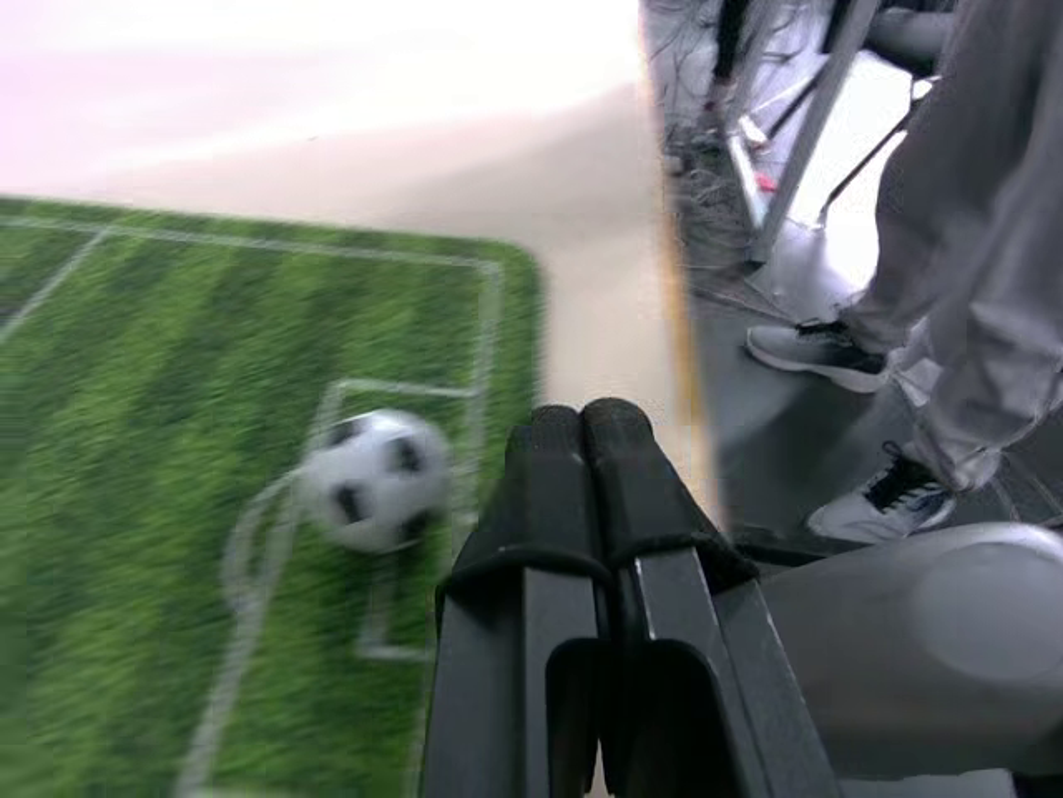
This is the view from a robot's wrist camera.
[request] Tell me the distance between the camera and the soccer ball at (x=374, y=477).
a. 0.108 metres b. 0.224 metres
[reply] a
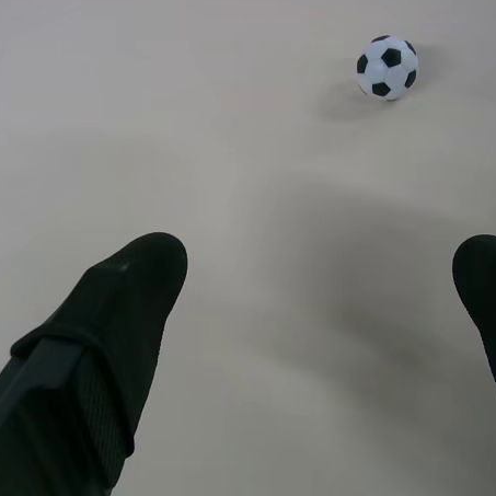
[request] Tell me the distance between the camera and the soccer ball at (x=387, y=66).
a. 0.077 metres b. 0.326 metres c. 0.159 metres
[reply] c
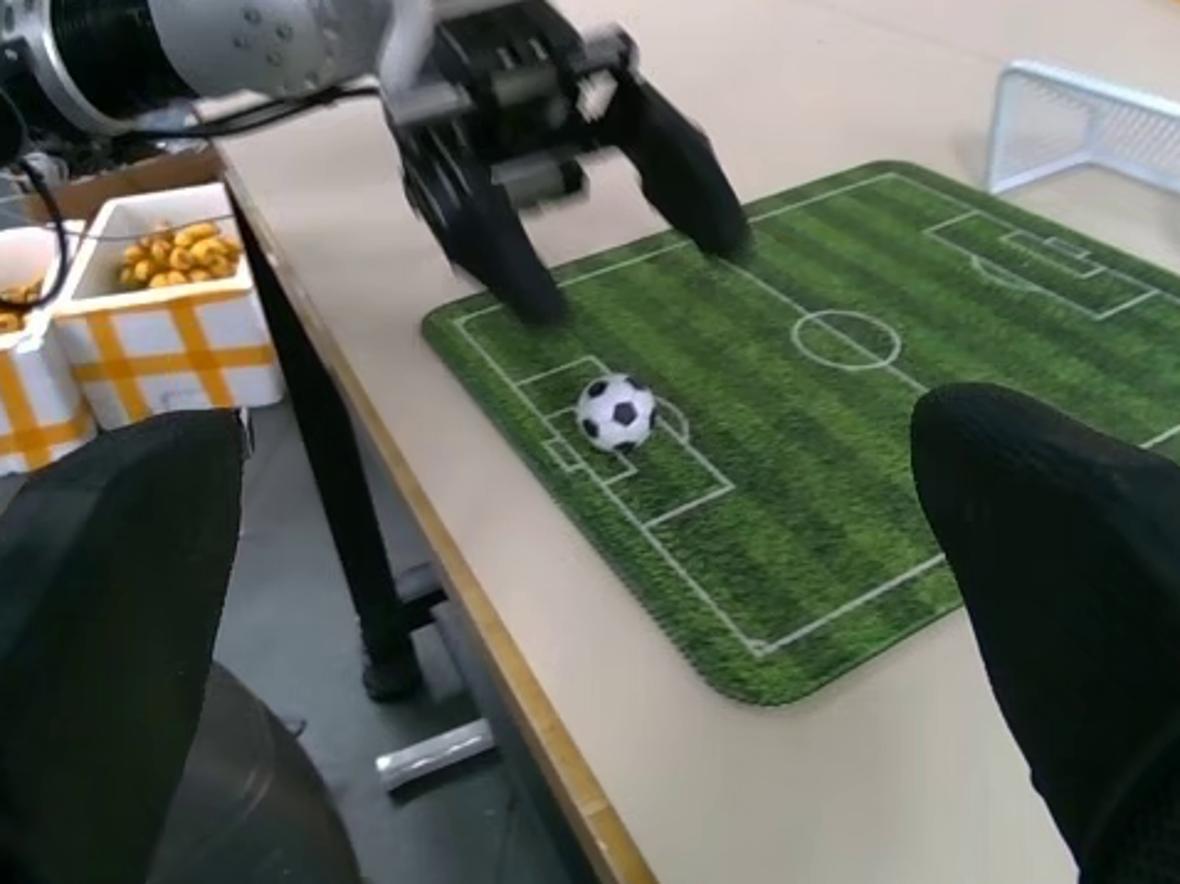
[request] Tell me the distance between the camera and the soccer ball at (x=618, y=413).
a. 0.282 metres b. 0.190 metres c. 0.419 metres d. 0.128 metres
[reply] a
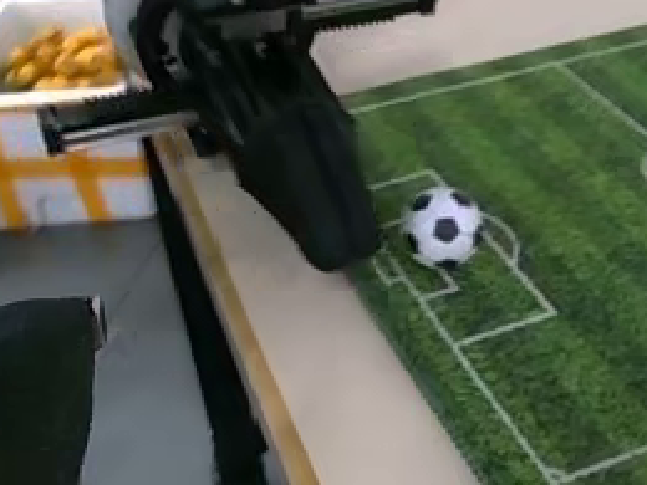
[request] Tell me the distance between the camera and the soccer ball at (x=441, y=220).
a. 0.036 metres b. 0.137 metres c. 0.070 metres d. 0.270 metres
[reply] d
